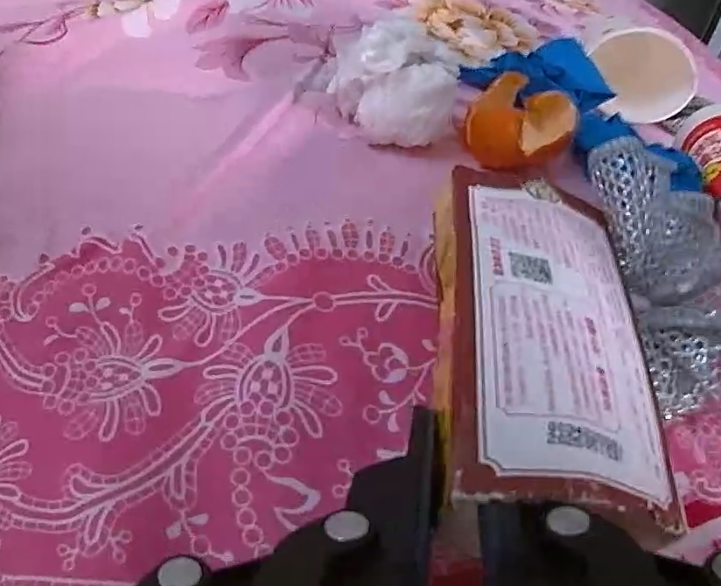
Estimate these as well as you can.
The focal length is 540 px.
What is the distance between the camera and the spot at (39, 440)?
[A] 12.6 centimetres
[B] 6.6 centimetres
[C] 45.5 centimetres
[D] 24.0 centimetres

A

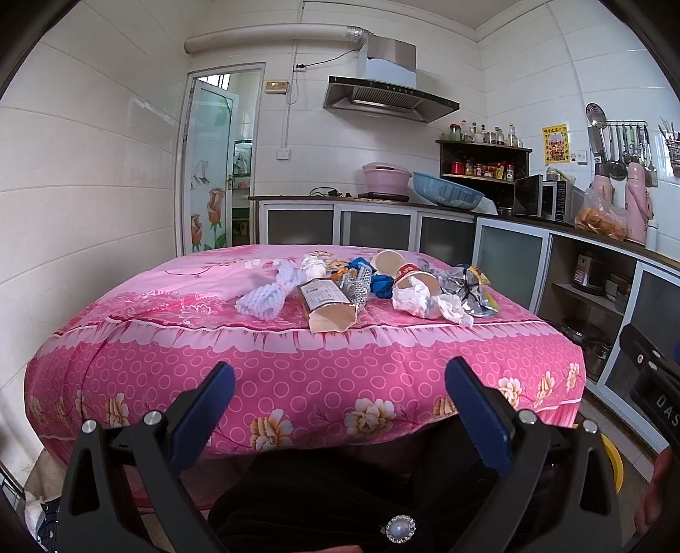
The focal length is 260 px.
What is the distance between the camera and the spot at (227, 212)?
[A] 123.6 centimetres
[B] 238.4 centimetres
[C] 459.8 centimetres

B

